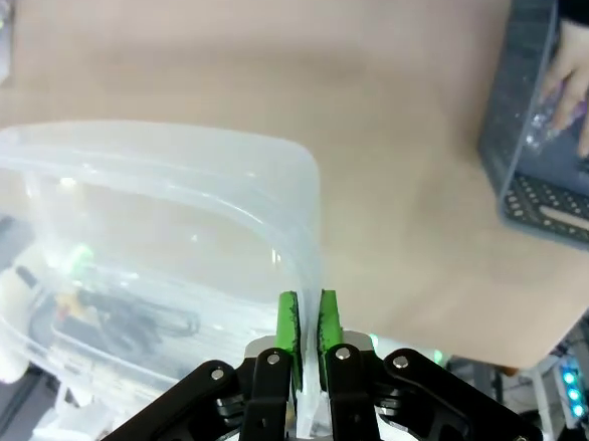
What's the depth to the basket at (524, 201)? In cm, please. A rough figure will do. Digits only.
31

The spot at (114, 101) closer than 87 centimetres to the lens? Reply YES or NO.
YES

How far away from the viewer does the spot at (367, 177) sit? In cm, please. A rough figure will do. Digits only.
40

